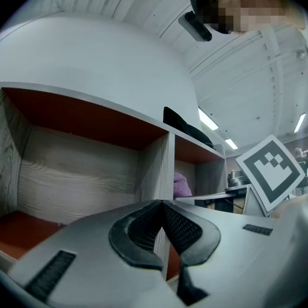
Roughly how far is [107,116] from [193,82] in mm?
1950

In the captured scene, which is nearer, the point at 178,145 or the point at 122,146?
the point at 178,145

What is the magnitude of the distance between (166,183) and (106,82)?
0.354 metres

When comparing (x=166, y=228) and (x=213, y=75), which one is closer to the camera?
(x=166, y=228)

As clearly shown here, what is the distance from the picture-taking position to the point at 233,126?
222.4 centimetres

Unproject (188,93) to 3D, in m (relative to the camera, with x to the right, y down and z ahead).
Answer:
(0.231, -0.418, 0.528)

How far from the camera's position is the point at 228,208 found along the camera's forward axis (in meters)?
0.076

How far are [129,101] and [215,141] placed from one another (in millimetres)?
4015

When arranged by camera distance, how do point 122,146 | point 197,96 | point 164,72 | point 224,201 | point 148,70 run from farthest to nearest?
point 197,96, point 164,72, point 148,70, point 122,146, point 224,201

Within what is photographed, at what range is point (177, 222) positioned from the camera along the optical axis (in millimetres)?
71

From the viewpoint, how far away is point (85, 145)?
0.187 metres

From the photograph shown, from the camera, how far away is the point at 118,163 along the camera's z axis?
0.219 metres

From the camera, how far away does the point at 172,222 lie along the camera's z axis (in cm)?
7.9

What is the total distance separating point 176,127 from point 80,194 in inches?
11.25

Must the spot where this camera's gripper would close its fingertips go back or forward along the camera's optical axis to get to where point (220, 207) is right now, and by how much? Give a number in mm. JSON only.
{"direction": "back", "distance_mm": 25}

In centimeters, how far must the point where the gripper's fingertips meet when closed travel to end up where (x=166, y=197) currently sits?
0.9

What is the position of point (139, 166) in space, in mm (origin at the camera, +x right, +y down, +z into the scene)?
(-36, 33, 226)

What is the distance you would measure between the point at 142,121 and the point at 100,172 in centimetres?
15.5

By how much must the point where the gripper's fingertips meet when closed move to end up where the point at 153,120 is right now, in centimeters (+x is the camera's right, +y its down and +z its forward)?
(-1.9, -10.3, 2.0)

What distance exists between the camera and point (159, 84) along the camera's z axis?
380 mm

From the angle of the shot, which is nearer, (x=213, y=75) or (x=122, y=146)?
(x=122, y=146)

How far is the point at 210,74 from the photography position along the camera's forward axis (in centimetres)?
111.0

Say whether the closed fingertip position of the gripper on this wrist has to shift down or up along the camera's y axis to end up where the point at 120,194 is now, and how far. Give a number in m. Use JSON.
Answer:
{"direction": "down", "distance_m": 0.044}

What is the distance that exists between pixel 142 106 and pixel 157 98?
10.2 cm

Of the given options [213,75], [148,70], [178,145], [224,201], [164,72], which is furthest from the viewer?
[213,75]

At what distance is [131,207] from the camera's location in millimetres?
86

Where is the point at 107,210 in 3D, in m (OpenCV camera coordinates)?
(-0.108, 0.129, 0.180)
